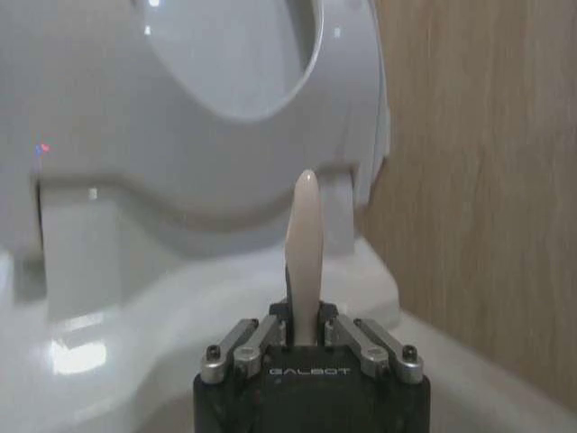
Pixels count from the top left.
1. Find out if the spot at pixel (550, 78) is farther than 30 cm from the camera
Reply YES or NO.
YES
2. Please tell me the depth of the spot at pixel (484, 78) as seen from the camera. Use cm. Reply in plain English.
From the lens, the spot at pixel (484, 78) is about 52.6 cm away.
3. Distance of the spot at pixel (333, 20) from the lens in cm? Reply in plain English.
The camera is separated from the spot at pixel (333, 20) by 33.0 cm.
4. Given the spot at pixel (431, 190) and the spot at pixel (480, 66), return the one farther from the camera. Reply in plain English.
Measured from the camera, the farther of the spot at pixel (431, 190) and the spot at pixel (480, 66) is the spot at pixel (431, 190).
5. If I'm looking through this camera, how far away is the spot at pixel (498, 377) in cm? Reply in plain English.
The spot at pixel (498, 377) appears at a camera distance of 51.7 cm.
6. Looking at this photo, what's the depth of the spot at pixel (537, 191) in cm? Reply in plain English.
The z-distance from the camera to the spot at pixel (537, 191) is 46.4 cm.
